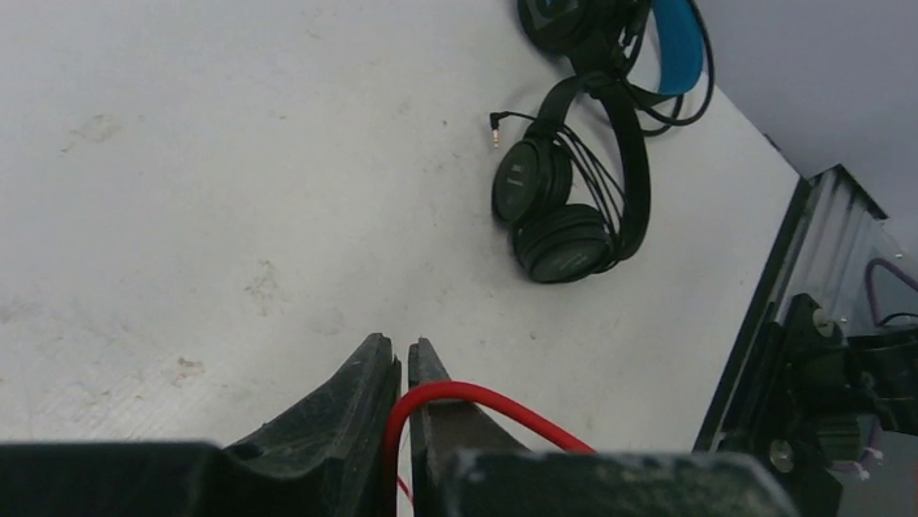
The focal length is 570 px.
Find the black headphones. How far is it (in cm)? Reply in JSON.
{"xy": [574, 239], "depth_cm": 39.8}
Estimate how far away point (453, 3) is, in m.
0.499
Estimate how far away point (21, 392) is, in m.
0.299
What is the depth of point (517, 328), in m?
0.437
